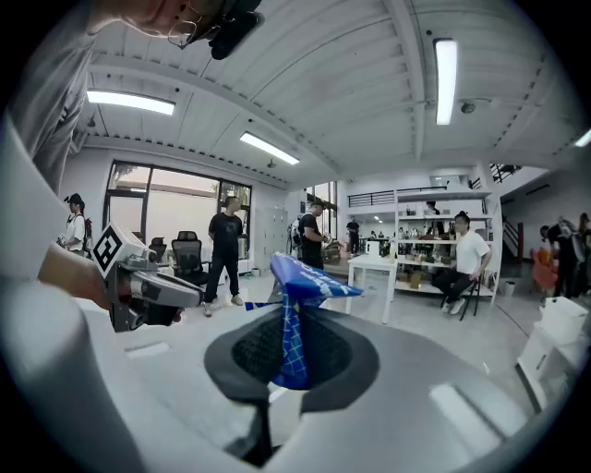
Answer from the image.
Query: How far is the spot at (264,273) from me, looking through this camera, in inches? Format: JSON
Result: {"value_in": 140.3}
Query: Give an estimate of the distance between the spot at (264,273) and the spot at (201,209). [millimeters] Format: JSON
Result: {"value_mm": 2307}
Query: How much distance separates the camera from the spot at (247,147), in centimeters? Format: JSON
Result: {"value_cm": 254.0}
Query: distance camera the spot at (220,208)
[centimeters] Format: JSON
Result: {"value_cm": 333.0}
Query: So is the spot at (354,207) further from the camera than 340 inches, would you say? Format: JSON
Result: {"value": false}
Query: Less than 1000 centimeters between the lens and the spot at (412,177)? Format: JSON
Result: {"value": true}
